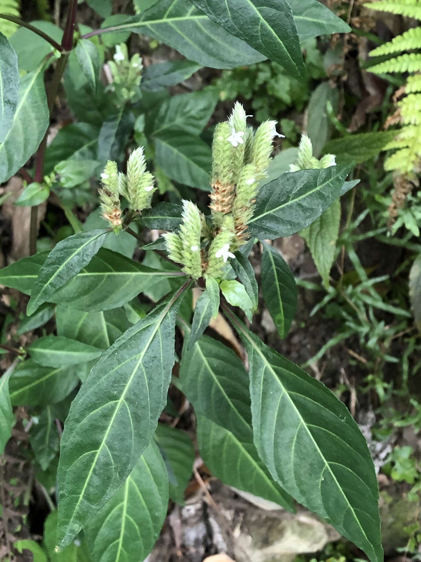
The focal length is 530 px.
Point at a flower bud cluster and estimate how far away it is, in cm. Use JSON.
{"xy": [126, 188], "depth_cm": 26.5}
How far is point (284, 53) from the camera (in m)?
0.224
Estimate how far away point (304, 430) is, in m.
0.290
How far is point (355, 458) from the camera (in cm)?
28.2
